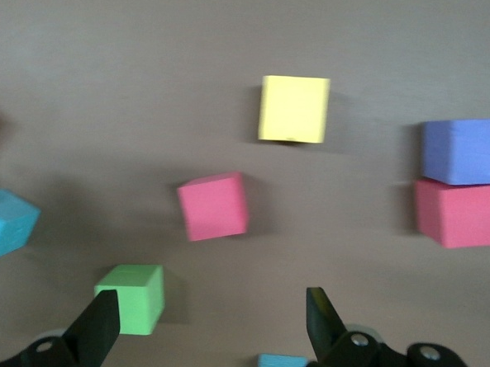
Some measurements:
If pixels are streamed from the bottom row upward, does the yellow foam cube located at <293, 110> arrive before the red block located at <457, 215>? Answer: no
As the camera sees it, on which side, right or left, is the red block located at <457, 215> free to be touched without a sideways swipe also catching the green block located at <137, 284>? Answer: right
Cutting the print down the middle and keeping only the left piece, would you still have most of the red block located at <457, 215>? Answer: no
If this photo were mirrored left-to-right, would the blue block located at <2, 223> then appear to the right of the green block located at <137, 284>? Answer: yes
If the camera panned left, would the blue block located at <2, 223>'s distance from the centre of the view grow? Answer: no
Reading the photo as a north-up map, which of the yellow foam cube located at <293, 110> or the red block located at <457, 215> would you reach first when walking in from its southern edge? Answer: the red block
